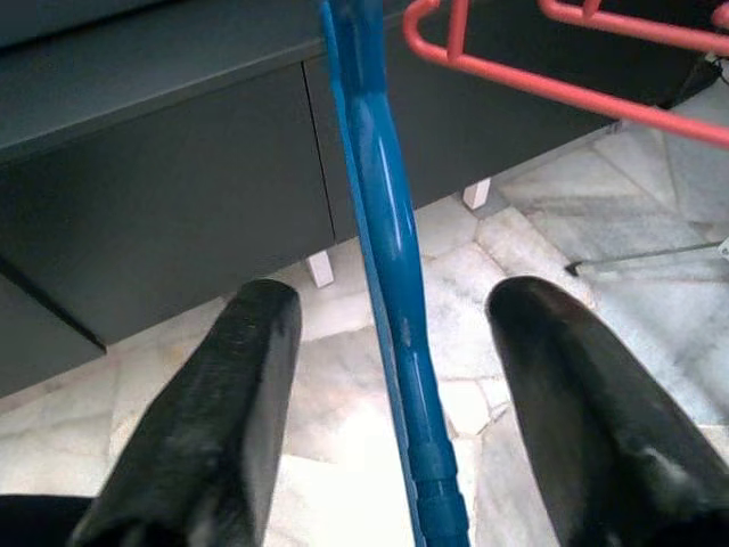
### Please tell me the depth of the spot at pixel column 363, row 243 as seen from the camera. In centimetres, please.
~11.2 cm

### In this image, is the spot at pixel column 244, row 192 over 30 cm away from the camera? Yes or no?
Yes

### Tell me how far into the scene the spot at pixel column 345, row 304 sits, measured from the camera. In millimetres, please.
~909 mm

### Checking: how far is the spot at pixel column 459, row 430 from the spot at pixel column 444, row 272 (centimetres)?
~31.0 cm

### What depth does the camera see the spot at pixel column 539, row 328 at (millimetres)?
~85 mm

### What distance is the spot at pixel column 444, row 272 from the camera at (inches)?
~36.9 in

